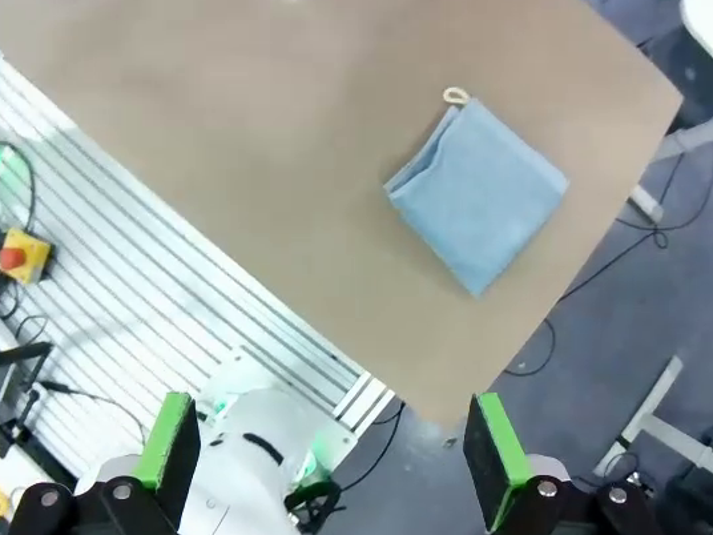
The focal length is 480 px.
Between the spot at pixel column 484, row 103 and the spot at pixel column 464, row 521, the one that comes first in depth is the spot at pixel column 484, row 103.
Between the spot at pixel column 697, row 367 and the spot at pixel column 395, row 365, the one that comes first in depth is the spot at pixel column 395, row 365.
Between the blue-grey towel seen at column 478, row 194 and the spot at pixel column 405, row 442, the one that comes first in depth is the blue-grey towel seen at column 478, row 194.
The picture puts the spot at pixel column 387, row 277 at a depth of 58.3 centimetres.
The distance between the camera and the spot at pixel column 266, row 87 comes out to 58.0 centimetres.
